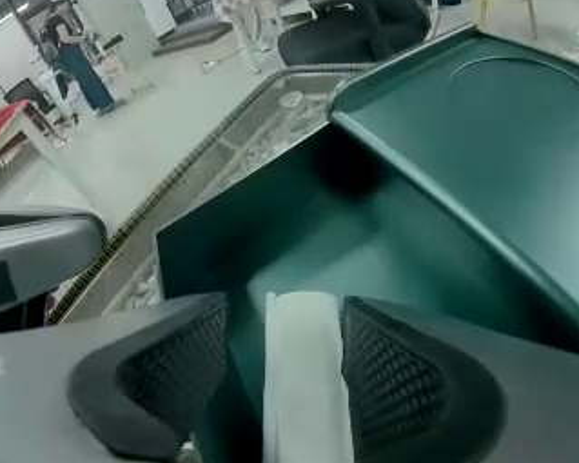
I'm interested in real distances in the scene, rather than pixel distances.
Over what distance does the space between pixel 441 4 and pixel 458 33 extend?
2.866 meters

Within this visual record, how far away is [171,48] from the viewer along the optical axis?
373.3cm

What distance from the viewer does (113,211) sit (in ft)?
5.081

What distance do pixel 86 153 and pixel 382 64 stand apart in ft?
10.245

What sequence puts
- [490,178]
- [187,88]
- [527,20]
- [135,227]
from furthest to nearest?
[187,88], [527,20], [135,227], [490,178]

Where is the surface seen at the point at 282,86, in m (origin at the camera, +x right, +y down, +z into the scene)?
(-0.010, -0.200, 0.343)

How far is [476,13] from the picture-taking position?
1.536m

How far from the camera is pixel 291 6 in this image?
235.5cm

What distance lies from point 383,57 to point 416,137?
32.28 inches

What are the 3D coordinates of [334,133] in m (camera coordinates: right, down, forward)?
(0.028, -0.060, 0.160)

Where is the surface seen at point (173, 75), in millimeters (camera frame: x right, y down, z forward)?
(-1442, -1847, 2818)

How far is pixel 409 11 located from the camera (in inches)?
26.37

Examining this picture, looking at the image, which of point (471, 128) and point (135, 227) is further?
point (135, 227)

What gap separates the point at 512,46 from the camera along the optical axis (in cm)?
12.7

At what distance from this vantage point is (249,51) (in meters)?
1.827

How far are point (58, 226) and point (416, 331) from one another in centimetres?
15.2

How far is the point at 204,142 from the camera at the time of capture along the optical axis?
0.304 m

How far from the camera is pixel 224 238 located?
0.182 m

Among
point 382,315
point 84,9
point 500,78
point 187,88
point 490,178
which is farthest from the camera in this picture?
point 84,9

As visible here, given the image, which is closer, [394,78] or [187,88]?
[394,78]

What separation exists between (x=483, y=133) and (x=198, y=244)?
173 millimetres

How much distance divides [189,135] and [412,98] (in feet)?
6.261

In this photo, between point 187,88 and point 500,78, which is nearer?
point 500,78
